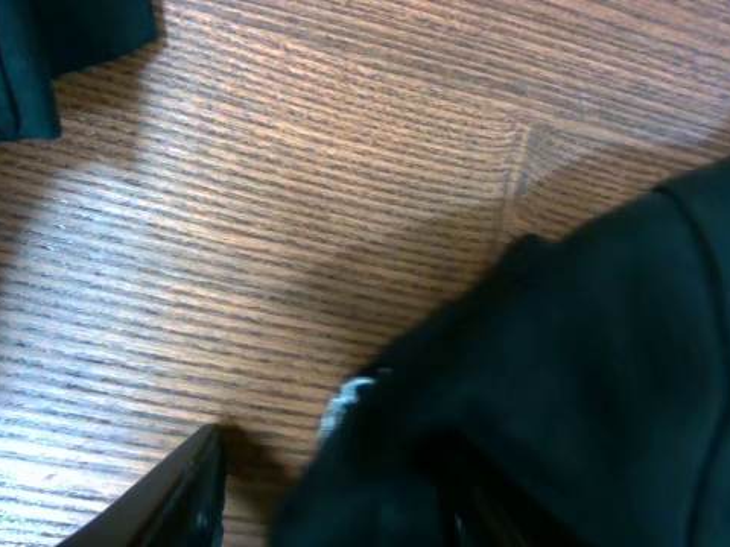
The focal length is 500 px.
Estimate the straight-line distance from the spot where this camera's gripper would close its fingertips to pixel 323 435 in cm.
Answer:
0.9

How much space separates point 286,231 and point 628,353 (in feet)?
0.237

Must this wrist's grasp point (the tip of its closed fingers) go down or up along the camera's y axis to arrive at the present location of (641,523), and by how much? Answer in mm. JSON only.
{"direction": "down", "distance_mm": 18}

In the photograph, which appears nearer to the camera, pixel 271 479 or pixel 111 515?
pixel 111 515

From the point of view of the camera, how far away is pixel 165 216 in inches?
3.67

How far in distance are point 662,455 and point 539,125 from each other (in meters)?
0.073

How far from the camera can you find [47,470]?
0.298 ft

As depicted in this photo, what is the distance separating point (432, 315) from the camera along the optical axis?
0.351 ft

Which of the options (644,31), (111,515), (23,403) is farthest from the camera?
(644,31)

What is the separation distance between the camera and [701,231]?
101 mm

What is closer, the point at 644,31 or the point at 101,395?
the point at 101,395

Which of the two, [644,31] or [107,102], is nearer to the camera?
[107,102]

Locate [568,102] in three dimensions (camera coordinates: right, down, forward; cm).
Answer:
(4.5, -3.8, 11.2)

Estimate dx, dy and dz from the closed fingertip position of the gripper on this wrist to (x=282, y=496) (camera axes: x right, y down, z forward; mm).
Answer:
(-10, 13, 7)

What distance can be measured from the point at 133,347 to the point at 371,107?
6.8 centimetres

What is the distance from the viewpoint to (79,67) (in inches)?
3.17

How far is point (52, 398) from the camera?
90 mm

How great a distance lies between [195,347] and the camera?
0.315ft

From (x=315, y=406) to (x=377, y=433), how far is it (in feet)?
0.049

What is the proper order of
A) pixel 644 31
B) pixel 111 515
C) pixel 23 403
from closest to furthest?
1. pixel 111 515
2. pixel 23 403
3. pixel 644 31

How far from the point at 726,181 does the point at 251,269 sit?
9.6cm

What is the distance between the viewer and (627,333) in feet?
0.329

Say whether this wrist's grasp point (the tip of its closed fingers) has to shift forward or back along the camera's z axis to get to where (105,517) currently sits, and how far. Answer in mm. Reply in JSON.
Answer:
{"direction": "back", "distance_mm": 36}

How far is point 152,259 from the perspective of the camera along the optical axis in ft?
0.305

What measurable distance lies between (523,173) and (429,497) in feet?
0.233

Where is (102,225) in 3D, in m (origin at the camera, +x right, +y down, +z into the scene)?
(-0.050, -0.009, 0.091)

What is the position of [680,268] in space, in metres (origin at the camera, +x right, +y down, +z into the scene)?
(0.062, -0.001, 0.101)
